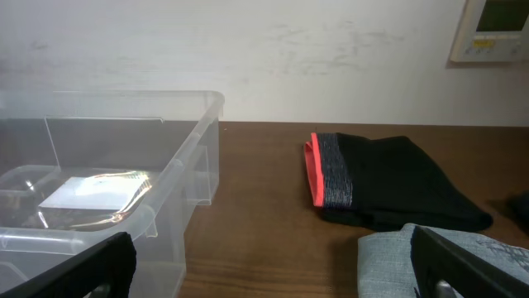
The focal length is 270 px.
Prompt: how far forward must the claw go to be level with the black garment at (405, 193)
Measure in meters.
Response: 0.227

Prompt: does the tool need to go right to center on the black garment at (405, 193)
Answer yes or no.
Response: Yes.

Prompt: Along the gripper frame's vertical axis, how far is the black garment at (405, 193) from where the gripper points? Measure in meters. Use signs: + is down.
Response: 0.130

